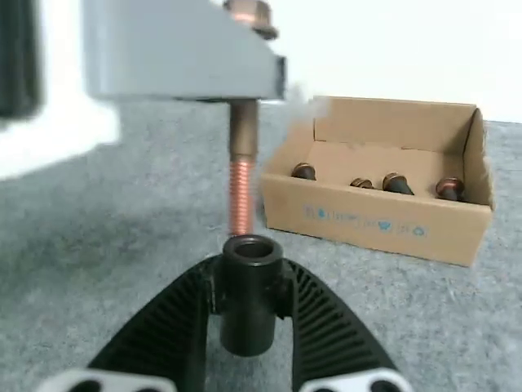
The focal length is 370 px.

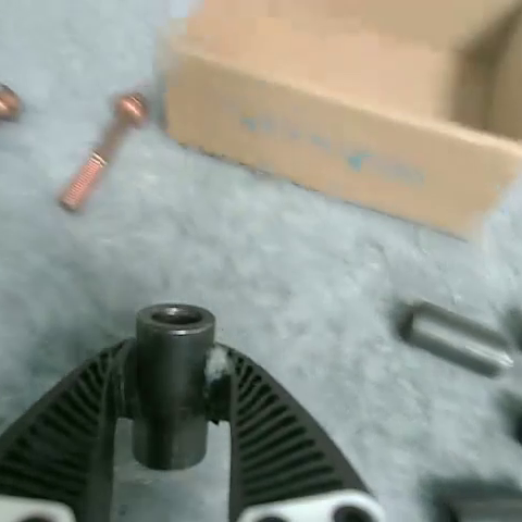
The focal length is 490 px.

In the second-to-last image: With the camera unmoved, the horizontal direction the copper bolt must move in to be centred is left.
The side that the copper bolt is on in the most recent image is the left.
